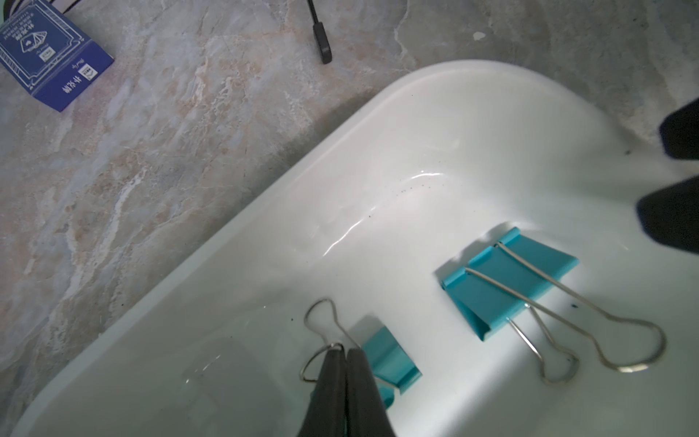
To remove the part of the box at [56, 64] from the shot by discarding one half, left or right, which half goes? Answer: left
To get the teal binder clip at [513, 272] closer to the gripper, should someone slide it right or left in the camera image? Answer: left
